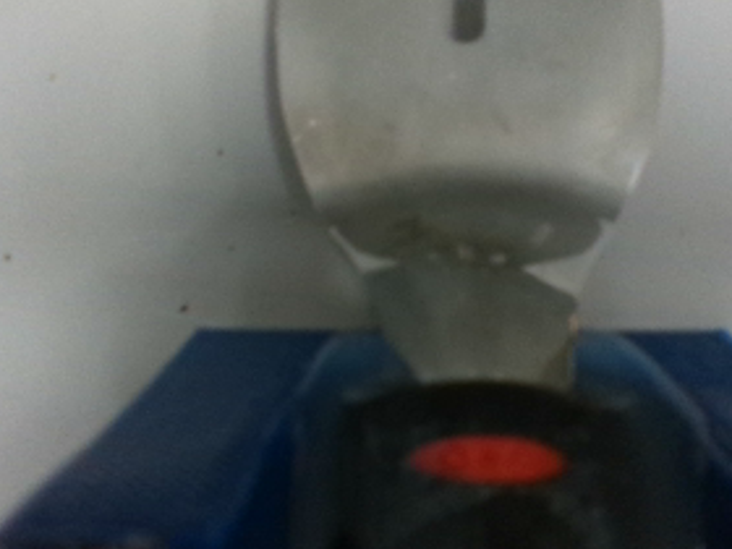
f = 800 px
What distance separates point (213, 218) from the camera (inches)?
3.8 inches.
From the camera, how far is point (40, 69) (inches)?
4.0 inches.
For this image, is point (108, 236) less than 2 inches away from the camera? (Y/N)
N.
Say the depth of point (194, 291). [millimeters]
95 millimeters.
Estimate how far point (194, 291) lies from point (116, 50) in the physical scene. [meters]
0.032 meters.
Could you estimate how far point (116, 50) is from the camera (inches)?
4.0 inches.
